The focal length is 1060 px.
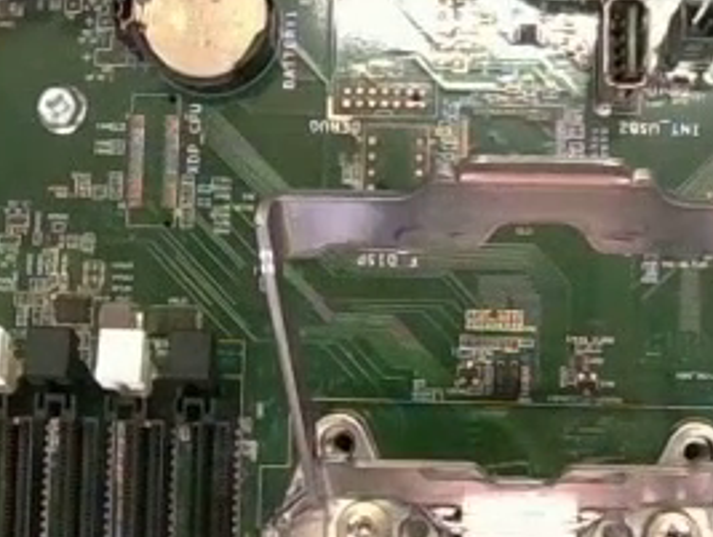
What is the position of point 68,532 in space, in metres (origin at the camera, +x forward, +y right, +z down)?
(0.167, -0.044, 0.041)

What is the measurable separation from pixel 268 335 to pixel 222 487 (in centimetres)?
2.5

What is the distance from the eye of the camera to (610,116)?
0.167 m

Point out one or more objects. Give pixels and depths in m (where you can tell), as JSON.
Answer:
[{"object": "coin battery", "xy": [201, 17], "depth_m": 0.170}, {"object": "cpu cover", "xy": [543, 209]}]

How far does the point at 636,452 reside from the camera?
16.1cm

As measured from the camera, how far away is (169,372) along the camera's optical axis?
0.153 metres

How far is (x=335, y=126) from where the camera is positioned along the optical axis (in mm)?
172

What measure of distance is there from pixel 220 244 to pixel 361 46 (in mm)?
39

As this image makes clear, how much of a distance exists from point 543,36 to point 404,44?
0.022m

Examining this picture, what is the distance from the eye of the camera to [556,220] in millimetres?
165

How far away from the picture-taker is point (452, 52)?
171 mm

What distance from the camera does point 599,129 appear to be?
6.57 inches

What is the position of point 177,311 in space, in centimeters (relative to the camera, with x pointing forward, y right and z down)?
(17.1, -2.8, 0.7)

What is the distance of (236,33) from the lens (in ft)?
0.552

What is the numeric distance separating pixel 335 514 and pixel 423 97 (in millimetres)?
67
